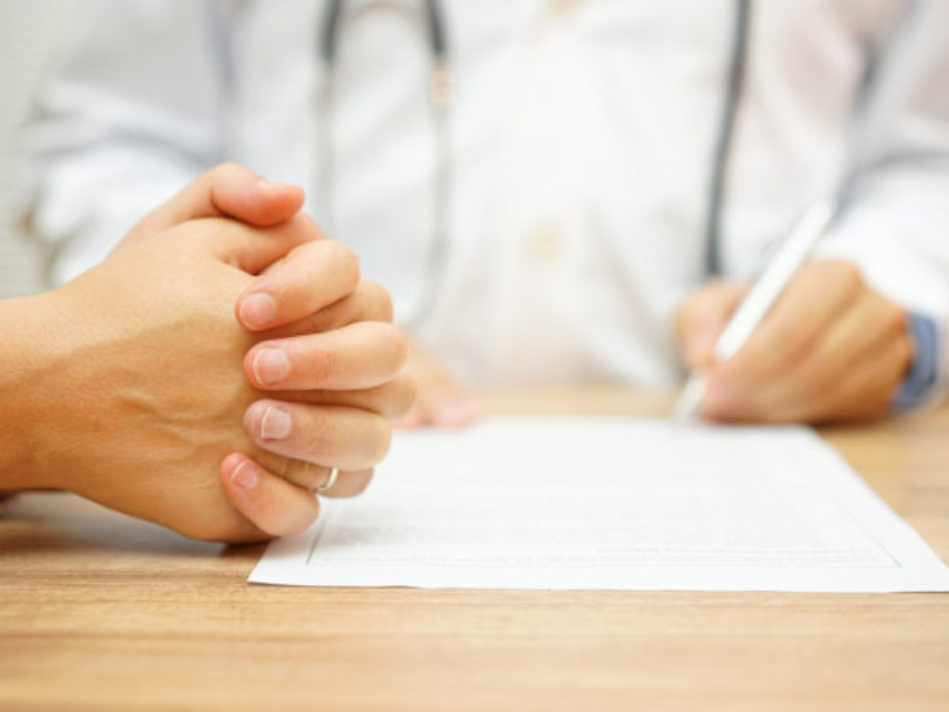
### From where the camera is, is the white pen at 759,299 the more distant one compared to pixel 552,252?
No

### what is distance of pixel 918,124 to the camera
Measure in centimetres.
70.0

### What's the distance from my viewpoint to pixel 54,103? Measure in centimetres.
71.3

